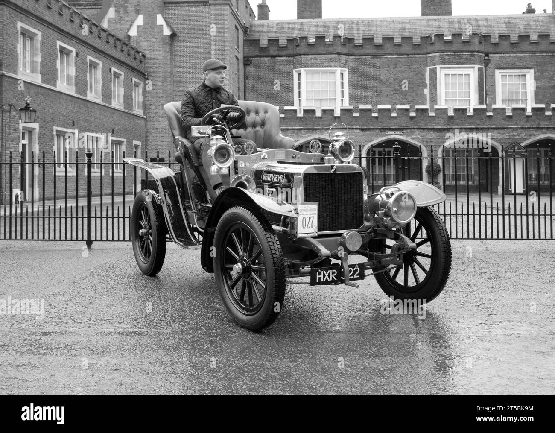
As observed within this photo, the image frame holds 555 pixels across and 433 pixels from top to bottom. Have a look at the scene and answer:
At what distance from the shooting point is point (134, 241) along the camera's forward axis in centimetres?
702

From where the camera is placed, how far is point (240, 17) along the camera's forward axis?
34688 mm

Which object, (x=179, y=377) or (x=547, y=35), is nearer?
(x=179, y=377)

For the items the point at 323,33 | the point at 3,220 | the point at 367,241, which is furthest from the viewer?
the point at 323,33

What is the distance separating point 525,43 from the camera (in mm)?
33438

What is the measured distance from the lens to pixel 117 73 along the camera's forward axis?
2688 centimetres

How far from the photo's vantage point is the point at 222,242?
4.67 meters

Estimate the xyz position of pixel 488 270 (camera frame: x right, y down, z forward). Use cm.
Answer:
(262, 67, 710)

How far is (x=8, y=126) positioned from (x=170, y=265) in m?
12.6

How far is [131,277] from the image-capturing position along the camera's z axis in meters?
6.69

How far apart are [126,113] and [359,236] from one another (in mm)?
25192

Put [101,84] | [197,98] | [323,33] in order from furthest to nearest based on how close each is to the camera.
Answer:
[323,33] → [101,84] → [197,98]

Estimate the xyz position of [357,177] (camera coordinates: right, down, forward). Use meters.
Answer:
(0.67, -0.33, 4.77)

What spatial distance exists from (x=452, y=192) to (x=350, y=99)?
863 centimetres

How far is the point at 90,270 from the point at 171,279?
1.27m

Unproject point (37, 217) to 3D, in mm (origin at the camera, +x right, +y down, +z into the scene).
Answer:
(-4205, 19, 10031)

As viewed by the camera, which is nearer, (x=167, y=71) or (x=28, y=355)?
(x=28, y=355)

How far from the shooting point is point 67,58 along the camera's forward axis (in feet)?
73.4

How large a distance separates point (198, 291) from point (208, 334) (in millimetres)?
1696

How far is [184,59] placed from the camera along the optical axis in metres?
30.9

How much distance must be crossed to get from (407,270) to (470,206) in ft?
53.6

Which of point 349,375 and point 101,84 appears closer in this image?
point 349,375

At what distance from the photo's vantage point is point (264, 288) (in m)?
4.14
